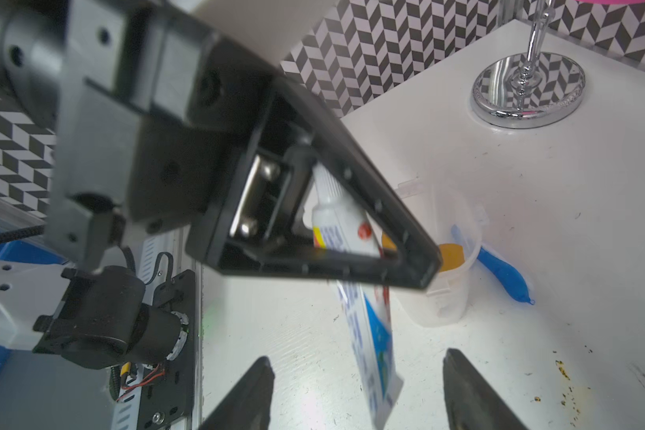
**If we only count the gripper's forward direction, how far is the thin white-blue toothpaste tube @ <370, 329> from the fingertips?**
The thin white-blue toothpaste tube @ <370, 329> is 1.7 cm ahead.

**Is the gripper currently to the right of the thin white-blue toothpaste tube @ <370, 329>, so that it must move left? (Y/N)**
N

